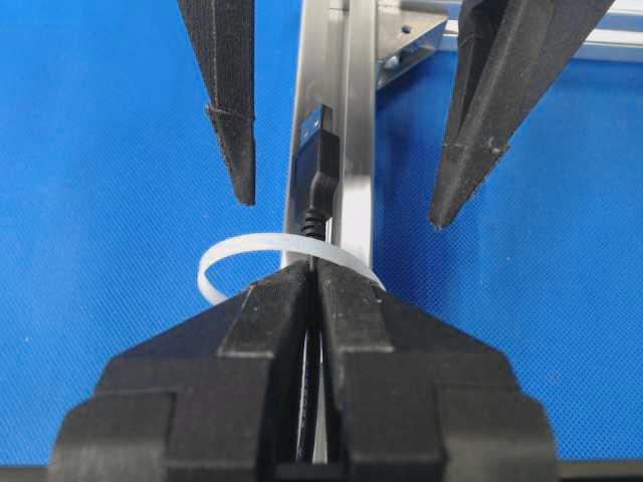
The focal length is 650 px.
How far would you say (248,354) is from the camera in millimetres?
97

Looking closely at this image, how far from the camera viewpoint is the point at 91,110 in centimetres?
26.6

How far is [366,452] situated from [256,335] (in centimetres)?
3.5

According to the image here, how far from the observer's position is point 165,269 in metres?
0.23

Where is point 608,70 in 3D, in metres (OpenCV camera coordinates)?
(0.127, -0.078, 0.284)

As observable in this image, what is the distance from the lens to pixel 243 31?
0.427 feet

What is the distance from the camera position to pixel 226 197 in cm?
25.0

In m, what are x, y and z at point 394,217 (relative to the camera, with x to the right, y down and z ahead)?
(0.029, -0.012, 0.248)

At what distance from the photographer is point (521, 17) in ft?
0.40

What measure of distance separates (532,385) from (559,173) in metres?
0.09

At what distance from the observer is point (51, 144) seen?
0.26m

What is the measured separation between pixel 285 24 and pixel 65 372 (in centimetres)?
17.4

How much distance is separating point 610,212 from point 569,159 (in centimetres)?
2.7

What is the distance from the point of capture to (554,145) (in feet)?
0.87

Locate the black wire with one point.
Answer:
[313, 162]

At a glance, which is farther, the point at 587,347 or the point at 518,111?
the point at 587,347

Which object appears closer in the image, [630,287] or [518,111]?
[518,111]

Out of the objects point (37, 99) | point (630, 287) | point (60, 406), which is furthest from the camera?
point (37, 99)
